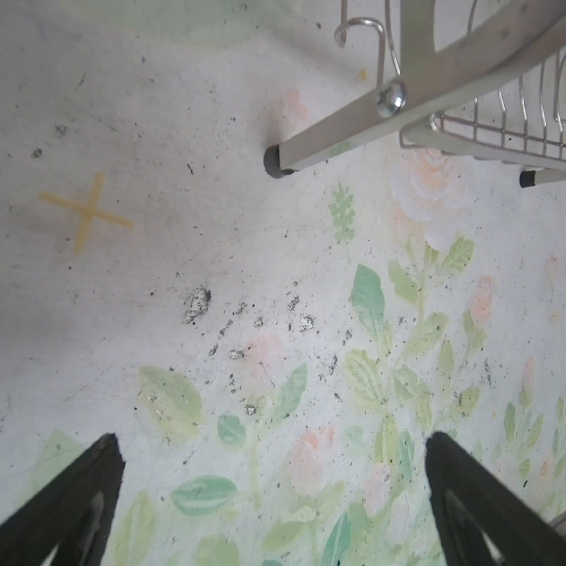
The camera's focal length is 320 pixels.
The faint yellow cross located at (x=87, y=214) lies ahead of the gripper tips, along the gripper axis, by 6.3 centimeters.
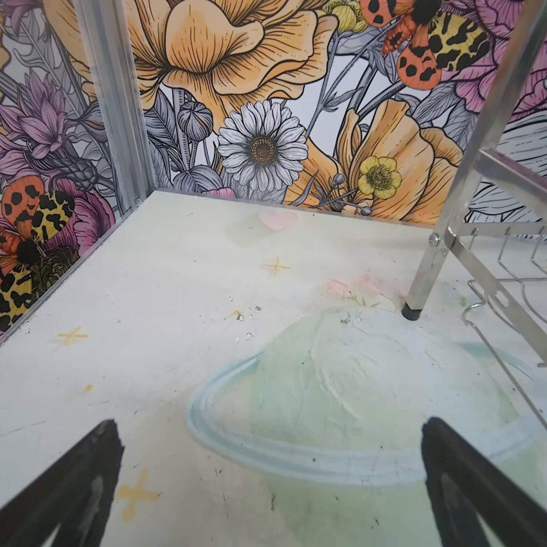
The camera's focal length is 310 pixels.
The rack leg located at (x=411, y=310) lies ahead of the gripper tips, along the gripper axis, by 17.0 centimeters.
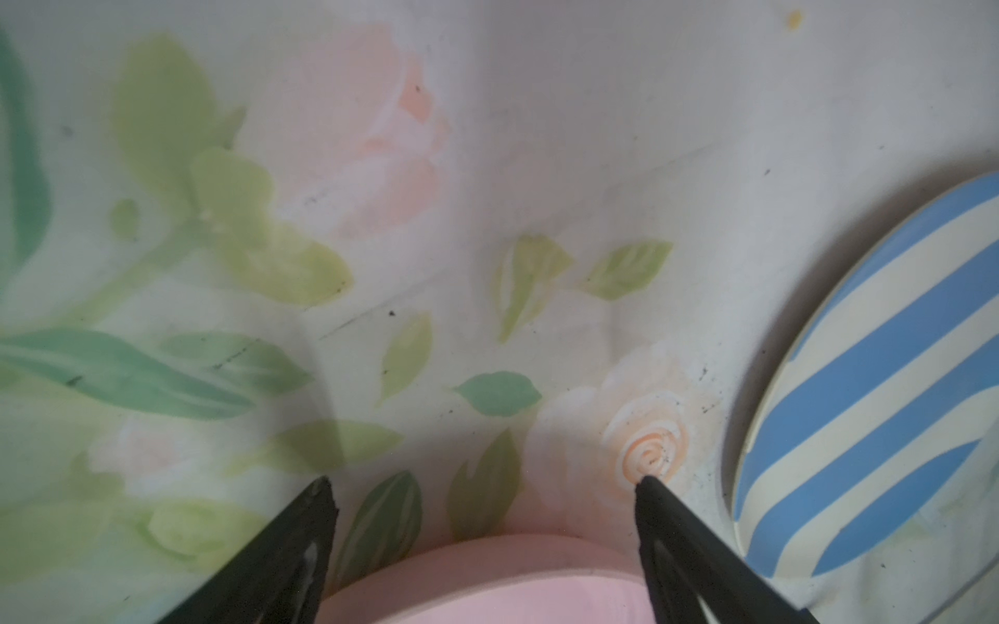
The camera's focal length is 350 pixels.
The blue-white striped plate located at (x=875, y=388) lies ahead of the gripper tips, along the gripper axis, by 6.9 centimeters.
